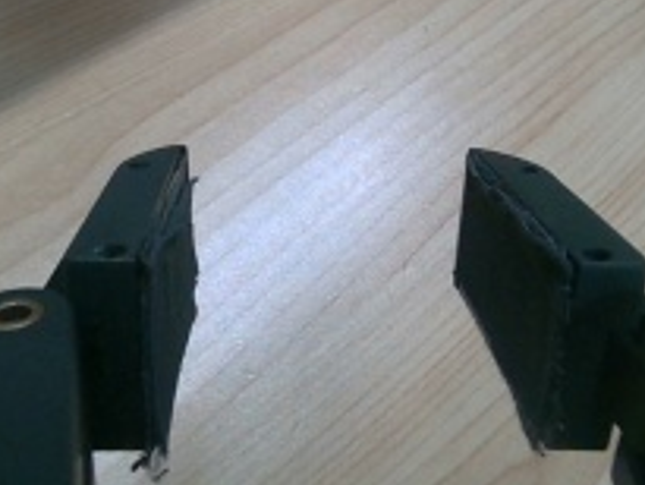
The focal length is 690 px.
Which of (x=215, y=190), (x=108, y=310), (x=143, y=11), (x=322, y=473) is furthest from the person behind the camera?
(x=143, y=11)

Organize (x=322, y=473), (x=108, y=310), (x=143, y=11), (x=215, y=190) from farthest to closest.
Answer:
(x=143, y=11) > (x=215, y=190) > (x=322, y=473) > (x=108, y=310)

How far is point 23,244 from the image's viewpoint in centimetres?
16.2

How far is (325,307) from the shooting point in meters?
0.170

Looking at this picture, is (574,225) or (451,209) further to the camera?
(451,209)

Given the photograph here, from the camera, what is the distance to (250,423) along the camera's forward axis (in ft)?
0.506

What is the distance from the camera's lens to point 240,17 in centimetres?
20.6

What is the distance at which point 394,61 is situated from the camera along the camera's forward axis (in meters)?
0.209

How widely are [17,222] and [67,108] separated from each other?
1.42 inches

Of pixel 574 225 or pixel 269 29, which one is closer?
pixel 574 225

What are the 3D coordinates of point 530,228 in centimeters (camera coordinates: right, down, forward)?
(2.7, -0.2, 9.1)

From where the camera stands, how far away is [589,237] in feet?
0.283

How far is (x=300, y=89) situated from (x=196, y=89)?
30 mm

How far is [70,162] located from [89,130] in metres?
0.011

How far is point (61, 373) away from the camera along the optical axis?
6.5 cm

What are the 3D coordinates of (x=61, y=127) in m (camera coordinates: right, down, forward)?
(-0.070, -0.031, 0.178)

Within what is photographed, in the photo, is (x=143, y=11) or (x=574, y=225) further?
(x=143, y=11)

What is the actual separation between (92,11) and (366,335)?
124mm

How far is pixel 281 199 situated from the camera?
18.1cm

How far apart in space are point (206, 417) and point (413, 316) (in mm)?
57

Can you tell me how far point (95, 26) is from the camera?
0.638ft

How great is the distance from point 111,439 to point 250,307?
8.4 cm

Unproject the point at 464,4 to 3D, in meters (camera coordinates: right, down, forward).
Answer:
(0.047, -0.079, 0.226)
